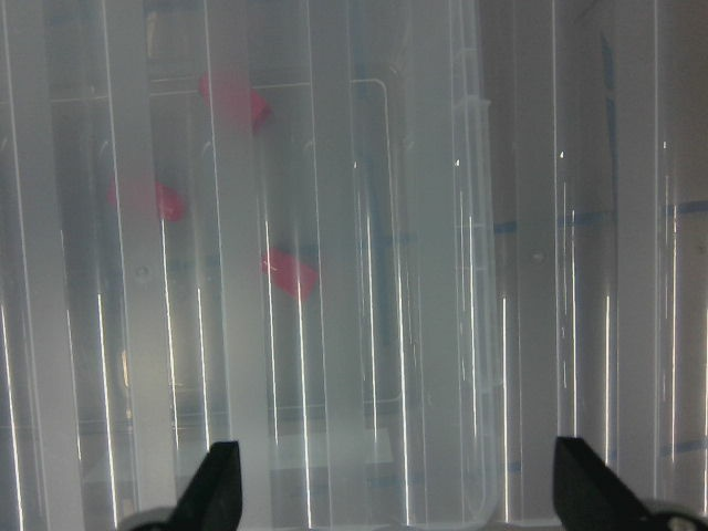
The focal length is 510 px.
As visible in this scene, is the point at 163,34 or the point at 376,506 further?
the point at 376,506

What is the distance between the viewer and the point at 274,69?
0.302m

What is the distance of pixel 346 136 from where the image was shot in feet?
1.006

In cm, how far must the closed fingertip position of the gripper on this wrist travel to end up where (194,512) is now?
6.8

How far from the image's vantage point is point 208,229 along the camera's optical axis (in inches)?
12.09

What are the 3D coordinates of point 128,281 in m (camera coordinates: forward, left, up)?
(0.308, 0.140, -0.012)

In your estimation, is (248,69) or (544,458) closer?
(248,69)

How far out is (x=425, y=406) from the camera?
0.320 m

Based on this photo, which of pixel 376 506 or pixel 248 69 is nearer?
pixel 248 69

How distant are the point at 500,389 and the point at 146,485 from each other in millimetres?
229

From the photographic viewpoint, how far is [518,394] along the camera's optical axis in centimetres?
32.1

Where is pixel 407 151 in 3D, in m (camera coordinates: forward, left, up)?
(0.309, -0.028, 0.067)

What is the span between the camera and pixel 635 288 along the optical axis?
318mm

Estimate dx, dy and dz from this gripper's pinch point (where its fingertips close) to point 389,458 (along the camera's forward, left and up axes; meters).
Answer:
(0.162, -0.008, -0.064)

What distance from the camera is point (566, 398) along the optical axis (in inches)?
12.69

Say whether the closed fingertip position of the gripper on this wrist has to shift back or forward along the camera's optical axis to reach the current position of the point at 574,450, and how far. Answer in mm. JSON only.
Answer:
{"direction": "back", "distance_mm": 25}

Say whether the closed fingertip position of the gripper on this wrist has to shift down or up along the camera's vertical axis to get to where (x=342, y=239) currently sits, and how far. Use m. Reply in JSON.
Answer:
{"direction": "up", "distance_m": 0.074}

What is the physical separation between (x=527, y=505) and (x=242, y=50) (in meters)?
0.333

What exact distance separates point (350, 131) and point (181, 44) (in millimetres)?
110

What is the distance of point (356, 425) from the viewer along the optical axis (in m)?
0.319

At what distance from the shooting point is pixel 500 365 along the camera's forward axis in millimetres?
320

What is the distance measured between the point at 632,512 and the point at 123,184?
0.296 metres

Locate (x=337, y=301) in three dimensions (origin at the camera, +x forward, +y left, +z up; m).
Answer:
(0.313, 0.014, -0.024)

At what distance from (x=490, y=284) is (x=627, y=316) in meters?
0.089

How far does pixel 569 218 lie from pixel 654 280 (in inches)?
2.63
